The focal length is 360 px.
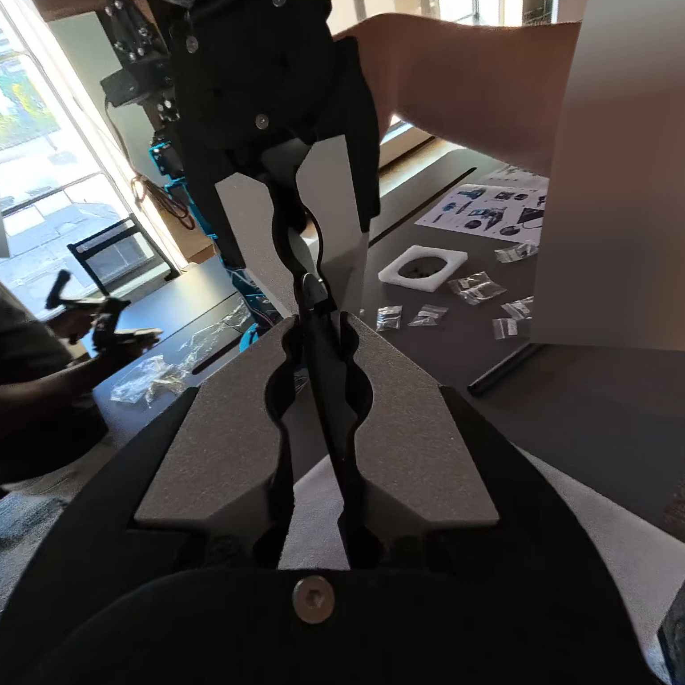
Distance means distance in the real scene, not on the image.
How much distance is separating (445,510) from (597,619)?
0.024 meters

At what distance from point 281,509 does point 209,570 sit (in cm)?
2.3

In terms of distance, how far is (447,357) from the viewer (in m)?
0.493

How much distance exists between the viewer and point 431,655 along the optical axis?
45 millimetres

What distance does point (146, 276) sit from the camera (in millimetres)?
2298

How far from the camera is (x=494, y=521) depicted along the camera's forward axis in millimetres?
64

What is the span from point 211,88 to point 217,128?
1.5 centimetres

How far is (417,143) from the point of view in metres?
5.044

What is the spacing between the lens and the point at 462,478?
7.2 cm

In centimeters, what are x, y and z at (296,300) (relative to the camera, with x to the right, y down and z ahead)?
(-2.3, -2.0, 17.2)

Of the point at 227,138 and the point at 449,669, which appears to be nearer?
the point at 449,669

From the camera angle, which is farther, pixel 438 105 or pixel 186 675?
pixel 438 105

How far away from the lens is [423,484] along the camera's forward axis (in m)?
0.070

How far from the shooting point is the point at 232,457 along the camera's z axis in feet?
0.244

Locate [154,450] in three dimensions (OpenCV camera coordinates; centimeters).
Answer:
(-4.1, 2.3, 7.5)

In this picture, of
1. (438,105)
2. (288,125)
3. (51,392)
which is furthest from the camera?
(51,392)

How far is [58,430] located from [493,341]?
0.844m

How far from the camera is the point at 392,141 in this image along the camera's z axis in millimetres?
4659

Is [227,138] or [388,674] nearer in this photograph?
[388,674]

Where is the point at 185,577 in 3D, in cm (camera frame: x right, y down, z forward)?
(-2.3, 3.5, 5.1)

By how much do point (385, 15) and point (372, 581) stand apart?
0.905 feet

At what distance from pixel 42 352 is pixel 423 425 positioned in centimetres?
95.1

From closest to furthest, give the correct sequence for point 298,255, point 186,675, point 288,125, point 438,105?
point 186,675 → point 288,125 → point 298,255 → point 438,105
